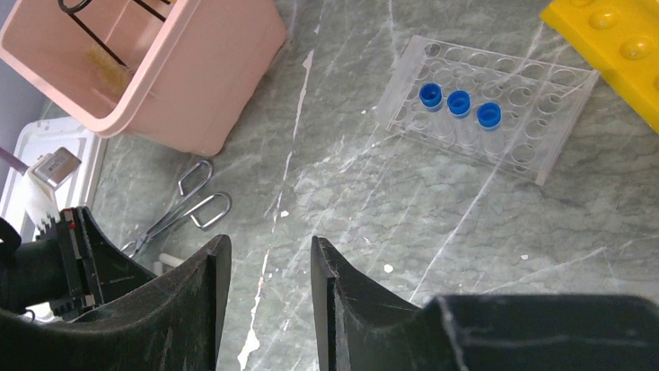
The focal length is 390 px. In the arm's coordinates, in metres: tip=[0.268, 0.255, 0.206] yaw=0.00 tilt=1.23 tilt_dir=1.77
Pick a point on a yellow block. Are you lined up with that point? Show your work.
Yellow block: at (604, 16)
Where the gripper would land if it went straight down: (396, 286)
Offset right in the picture ~ 0.167 m
Offset up in the picture ~ 0.179 m
Picture right, in the arm's axes = (cos(yaw), sin(yaw)) = (cos(0.00), sin(0.00)) = (1.000, 0.000)
Picture up, in the arm's axes = (-sin(yaw), cos(yaw)) = (0.000, 1.000)
Move = offset right * picture right + offset up * picture up = 0.167 * (1.000, 0.000) + 0.179 * (0.000, 1.000) = (0.167, 0.179) m
New position = tip + move = (0.268, 0.255) + (0.167, 0.179) = (0.435, 0.434) m
Distance to move = sqrt(0.167**2 + 0.179**2) = 0.245 m
Lined up (within 0.02 m)? 0.245 >= 0.02, so no
